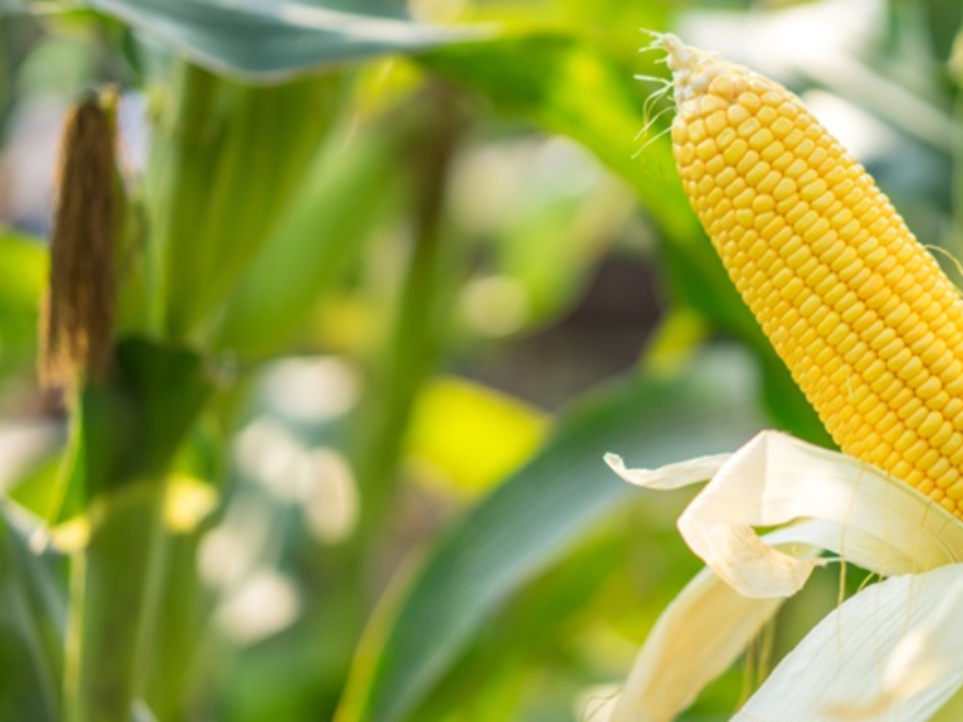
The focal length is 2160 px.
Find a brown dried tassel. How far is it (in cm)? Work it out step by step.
Pixel: (83, 249)
Endpoints: (69, 382), (94, 94)
Size in pixels = √((94 - 69)² + (382 - 94)²) = 289 px
Real size ≈ 11.1 cm
Depth = focal length · real size / size in pixels = 2160 · 11.1 / 289 = 83.0 cm
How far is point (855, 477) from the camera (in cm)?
66.6
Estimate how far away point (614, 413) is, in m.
1.127
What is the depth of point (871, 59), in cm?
117.2
